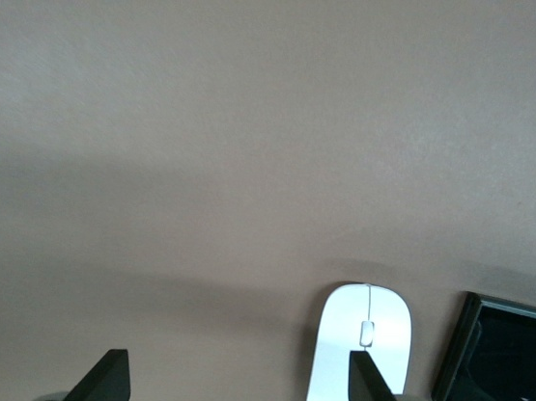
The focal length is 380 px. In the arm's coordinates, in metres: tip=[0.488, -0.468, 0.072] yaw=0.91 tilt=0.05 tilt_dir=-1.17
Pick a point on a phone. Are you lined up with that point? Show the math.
Phone: at (506, 361)
Going straight down, the gripper lands at: (250, 315)
Error right in the image ≈ 0.158 m
Error up in the image ≈ -0.028 m
Image right, in the arm's axes = (cos(yaw), sin(yaw)) = (cos(0.91), sin(0.91)) = (0.614, 0.790)
Image up, in the arm's axes = (-sin(yaw), cos(yaw)) = (-0.790, 0.614)
Move = error right × image right + error up × image up = 0.158 × (0.614, 0.790) + (-0.028) × (-0.790, 0.614) = (0.119, 0.108) m
Goal = tip + move = (0.488, -0.468) + (0.119, 0.108) = (0.607, -0.360) m
Distance to move = √(0.119² + 0.108²) = 0.161 m
Lined up (within 0.02 m)? 0.161 ≥ 0.02, so no
